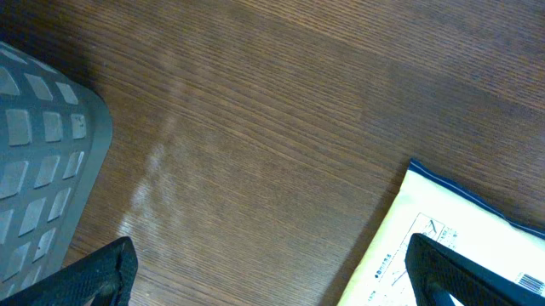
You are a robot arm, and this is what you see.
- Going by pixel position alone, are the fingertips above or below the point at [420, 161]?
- below
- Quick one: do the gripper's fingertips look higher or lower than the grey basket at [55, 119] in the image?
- lower
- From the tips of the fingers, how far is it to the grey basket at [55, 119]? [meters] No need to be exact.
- 0.17 m
